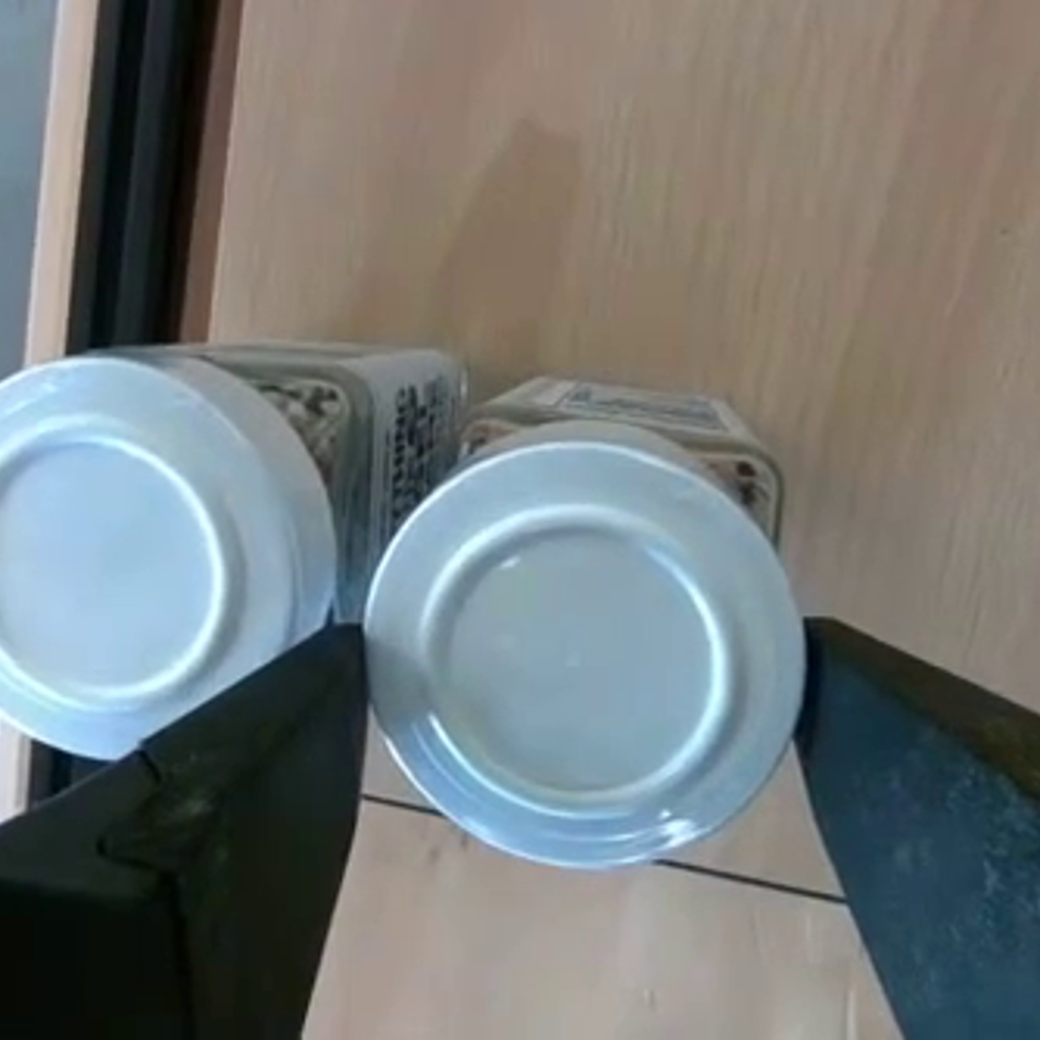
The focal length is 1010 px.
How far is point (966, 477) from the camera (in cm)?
19.4
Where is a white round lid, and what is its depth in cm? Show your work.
Position in the image: (586, 624)
Edge pixels: (449, 484), (722, 825)
Apparent size = sqrt((722 - 449)**2 + (825 - 484)**2) = 437 px
Physical size ~ 4.5 cm
Distance = focal length * physical size / apparent size = 1010 * 4.5 / 437 = 10.4 cm
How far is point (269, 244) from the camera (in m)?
0.209
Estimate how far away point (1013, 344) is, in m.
0.189
